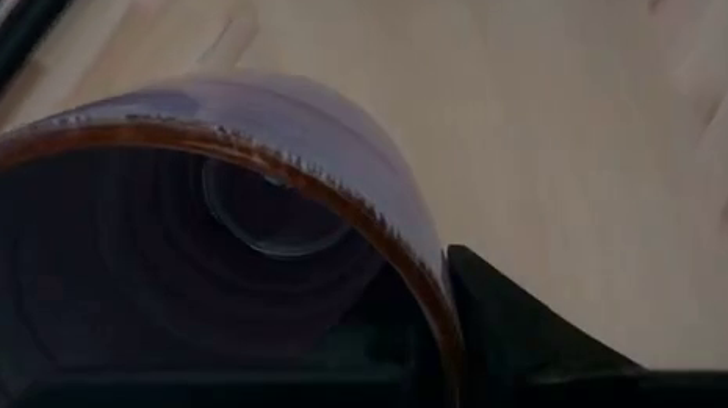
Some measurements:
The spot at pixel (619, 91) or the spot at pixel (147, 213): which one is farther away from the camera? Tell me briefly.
The spot at pixel (619, 91) is further.
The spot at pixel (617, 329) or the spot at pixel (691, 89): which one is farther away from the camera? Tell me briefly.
The spot at pixel (691, 89) is further.
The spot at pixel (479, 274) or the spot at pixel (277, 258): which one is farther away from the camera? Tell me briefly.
The spot at pixel (277, 258) is further.
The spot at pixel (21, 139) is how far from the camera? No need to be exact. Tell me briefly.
3 inches, roughly.
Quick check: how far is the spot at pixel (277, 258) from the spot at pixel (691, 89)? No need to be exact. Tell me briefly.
Just about 16 inches.
